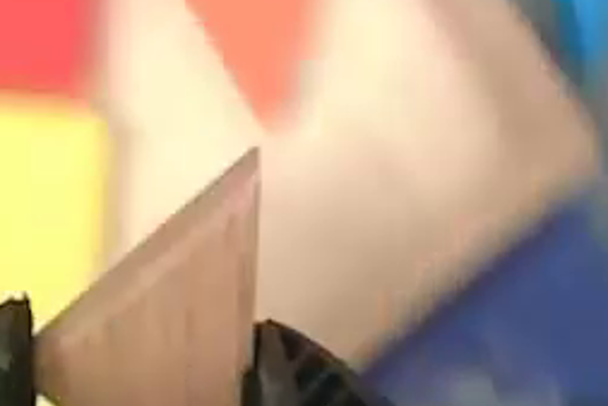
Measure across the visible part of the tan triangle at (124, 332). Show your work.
Physical size ~ 2.4 cm
Edge pixels: (45, 326), (251, 342)
Size in pixels = sqrt((251 - 45)**2 + (342 - 326)**2) = 207 px
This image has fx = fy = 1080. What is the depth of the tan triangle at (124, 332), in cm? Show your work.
Distance = focal length * physical size / size in pixels = 1080 * 2.4 / 207 = 12.5 cm
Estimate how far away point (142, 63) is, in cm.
17.5
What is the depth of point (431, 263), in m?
0.182
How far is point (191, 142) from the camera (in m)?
0.179
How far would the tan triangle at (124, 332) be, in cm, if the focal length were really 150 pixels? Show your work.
Distance = focal length * physical size / size in pixels = 150 * 2.4 / 207 = 1.7 cm
